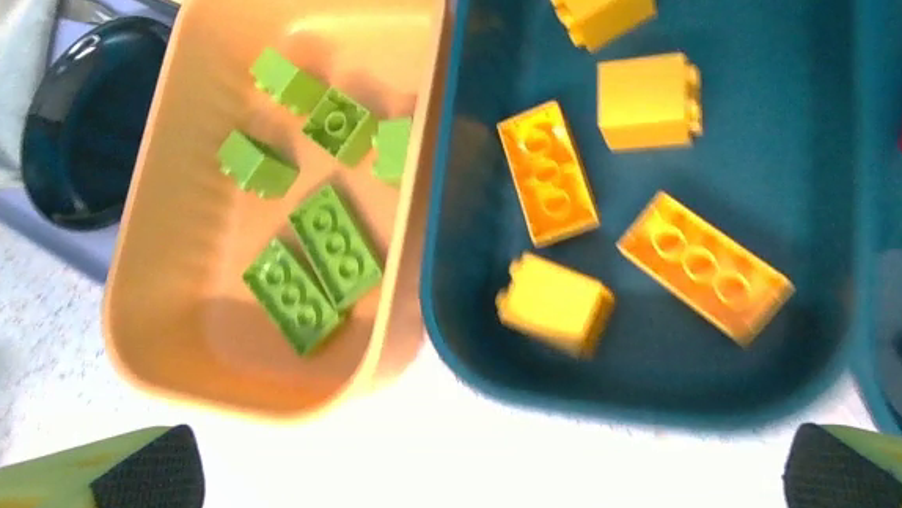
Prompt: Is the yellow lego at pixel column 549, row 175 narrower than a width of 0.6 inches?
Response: No

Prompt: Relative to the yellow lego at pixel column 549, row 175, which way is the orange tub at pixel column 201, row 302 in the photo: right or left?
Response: Left

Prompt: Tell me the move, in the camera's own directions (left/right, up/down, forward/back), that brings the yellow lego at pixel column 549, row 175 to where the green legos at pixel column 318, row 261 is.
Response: Left by 4.8 inches; down by 1.7 inches; forward by 1.7 inches

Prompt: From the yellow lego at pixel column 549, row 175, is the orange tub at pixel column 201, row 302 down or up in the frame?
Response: Down

